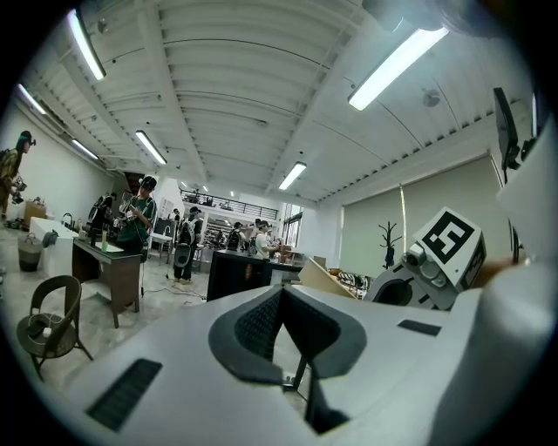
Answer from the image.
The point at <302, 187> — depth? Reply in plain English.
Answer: Roughly 354 cm from the viewpoint.
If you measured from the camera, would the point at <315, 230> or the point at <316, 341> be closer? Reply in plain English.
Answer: Looks like the point at <316, 341>.
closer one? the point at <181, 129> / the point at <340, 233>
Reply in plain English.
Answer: The point at <181, 129> is nearer.
